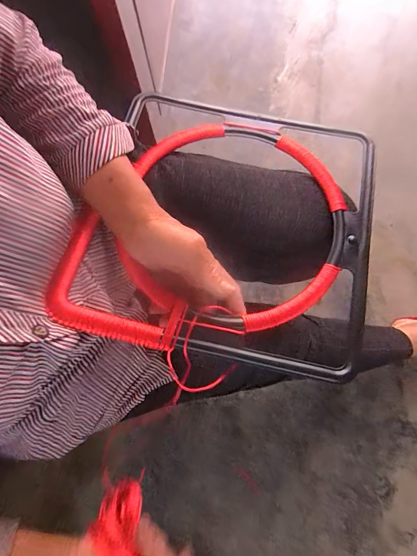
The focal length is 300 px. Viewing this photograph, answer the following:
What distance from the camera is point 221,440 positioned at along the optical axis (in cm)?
68.1

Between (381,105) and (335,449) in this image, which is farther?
(381,105)

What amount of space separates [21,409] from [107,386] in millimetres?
86

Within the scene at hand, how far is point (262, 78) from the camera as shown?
36.77 inches

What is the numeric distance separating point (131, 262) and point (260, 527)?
69.3cm

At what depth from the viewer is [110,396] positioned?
0.35 metres

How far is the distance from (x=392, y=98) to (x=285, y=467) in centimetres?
109.8

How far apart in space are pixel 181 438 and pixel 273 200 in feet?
1.92

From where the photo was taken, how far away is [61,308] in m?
0.29

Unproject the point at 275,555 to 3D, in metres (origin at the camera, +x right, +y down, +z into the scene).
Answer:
(0.146, 0.602, 0.646)

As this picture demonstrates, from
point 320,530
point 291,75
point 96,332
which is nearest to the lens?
point 96,332

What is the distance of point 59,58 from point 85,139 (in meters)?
0.10

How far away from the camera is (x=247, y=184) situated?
0.36 meters

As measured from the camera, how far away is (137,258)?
321 mm

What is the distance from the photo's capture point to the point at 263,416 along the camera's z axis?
27.60 inches

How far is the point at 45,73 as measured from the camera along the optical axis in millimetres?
282

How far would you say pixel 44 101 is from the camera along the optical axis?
0.928 feet

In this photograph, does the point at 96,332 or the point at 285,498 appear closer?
the point at 96,332

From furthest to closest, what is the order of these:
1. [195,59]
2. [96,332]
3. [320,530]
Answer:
1. [195,59]
2. [320,530]
3. [96,332]

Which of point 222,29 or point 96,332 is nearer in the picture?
point 96,332

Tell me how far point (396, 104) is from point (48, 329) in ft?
3.72

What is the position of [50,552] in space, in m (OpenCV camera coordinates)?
(-0.169, 0.295, 0.321)

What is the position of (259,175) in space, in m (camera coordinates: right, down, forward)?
(0.063, -0.126, 0.367)
